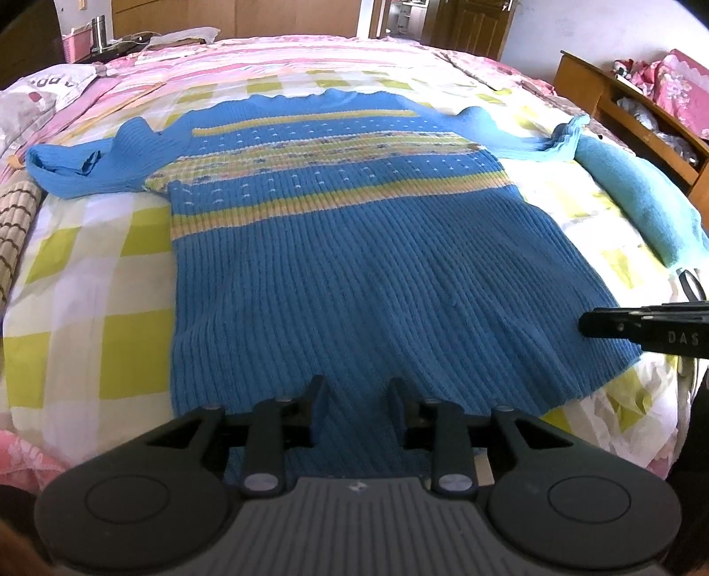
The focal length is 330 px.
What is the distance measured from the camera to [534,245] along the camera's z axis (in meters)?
0.26

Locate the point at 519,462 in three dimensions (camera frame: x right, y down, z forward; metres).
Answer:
(0.036, 0.035, 0.062)

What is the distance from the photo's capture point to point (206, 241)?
0.21 meters

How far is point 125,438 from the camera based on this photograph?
133 mm

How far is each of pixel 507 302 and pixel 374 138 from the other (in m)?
0.23

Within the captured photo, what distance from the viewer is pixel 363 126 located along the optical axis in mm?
340

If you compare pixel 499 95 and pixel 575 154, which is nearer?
pixel 575 154

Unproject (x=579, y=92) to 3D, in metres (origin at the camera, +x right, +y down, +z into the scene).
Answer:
(1.136, -1.099, 1.127)

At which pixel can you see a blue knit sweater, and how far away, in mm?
(355, 275), 210 mm

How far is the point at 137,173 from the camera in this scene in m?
0.24

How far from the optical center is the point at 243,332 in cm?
16.8

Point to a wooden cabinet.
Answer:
(621, 111)

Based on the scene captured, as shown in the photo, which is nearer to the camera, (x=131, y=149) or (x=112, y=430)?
(x=112, y=430)

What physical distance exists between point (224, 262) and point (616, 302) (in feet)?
1.05

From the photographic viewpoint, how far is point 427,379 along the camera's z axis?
0.17m

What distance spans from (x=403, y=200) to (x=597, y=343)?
0.19m

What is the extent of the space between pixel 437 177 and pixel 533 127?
0.37 m

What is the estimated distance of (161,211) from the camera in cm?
23.2

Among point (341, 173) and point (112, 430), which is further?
point (341, 173)
